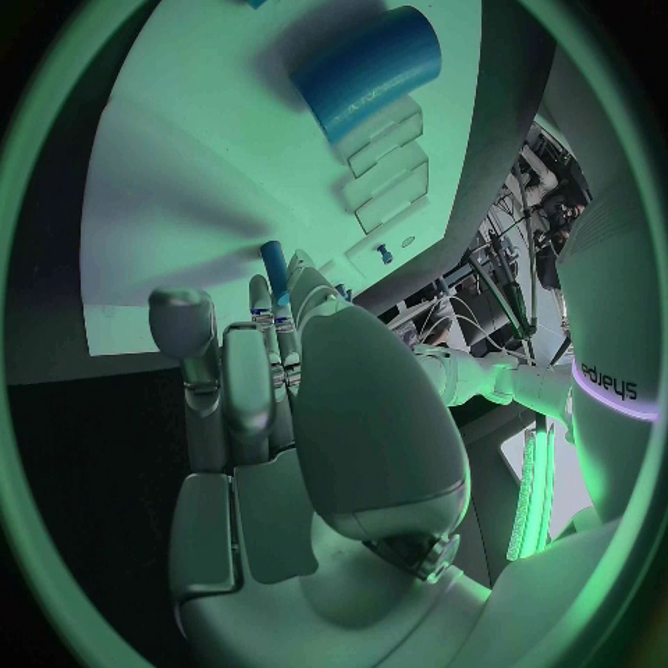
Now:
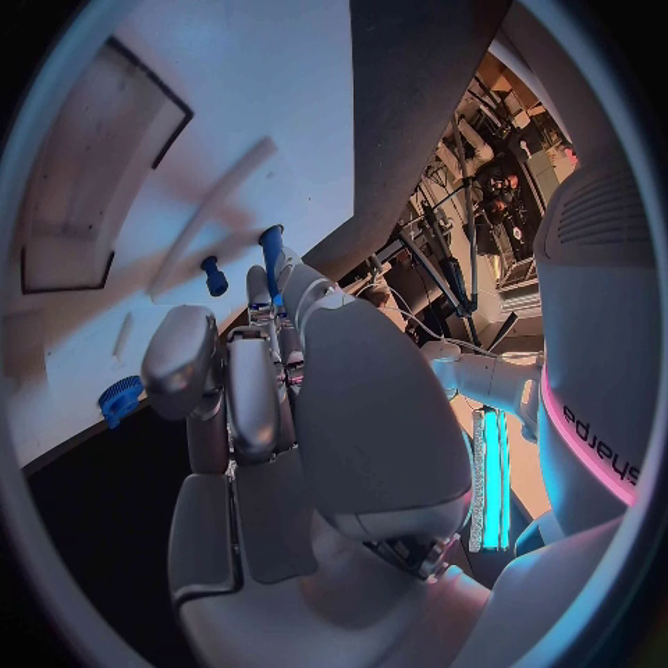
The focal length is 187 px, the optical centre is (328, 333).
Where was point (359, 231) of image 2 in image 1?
[442, 251]
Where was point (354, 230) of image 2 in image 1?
[439, 249]
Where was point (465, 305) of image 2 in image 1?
[525, 328]
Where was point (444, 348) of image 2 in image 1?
[504, 358]
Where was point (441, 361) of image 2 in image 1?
[500, 368]
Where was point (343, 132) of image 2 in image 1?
[450, 193]
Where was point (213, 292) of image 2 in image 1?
[385, 262]
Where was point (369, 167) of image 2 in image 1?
[457, 208]
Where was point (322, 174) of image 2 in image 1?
[436, 212]
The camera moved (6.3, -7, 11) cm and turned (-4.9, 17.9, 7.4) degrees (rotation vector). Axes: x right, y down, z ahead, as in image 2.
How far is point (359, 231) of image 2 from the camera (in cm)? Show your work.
In image 1: (442, 251)
Lens distortion: too large to triangulate
Depth by eye ~ 31.2 cm
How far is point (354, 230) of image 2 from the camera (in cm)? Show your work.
In image 1: (439, 249)
Lens distortion: too large to triangulate
Depth by eye ~ 28.8 cm
